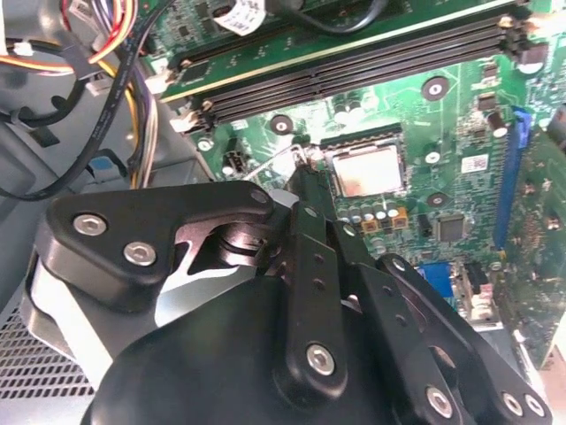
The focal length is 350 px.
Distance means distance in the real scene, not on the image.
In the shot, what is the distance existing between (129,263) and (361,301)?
57 millimetres

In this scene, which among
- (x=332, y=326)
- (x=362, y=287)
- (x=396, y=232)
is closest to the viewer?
(x=332, y=326)

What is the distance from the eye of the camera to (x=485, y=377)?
0.085 m

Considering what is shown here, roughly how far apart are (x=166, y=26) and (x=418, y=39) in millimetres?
106

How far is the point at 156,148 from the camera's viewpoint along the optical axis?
0.209 m

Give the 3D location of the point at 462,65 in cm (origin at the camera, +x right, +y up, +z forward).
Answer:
(7.9, 6.4, 15.3)

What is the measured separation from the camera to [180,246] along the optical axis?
9.4cm

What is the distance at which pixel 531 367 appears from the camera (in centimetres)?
21.6

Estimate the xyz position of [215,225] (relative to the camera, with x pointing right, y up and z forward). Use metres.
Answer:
(-0.019, -0.004, 0.099)

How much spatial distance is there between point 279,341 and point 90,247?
41 mm

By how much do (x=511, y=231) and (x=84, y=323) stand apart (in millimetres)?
220

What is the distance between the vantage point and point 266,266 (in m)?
0.113

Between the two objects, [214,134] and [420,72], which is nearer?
[420,72]

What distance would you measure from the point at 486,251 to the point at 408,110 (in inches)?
5.39

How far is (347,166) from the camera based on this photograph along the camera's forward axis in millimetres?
190

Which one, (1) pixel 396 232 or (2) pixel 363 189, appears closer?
(2) pixel 363 189

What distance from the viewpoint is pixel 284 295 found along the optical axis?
8.1 cm

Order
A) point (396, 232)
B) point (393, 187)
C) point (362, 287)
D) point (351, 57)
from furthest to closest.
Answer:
1. point (396, 232)
2. point (393, 187)
3. point (351, 57)
4. point (362, 287)

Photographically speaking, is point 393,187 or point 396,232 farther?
point 396,232

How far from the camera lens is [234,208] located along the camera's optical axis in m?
0.102

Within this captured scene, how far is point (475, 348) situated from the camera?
93 mm

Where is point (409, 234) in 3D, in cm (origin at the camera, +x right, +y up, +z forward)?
(8.6, -1.6, 23.8)

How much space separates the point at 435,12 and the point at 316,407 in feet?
0.386
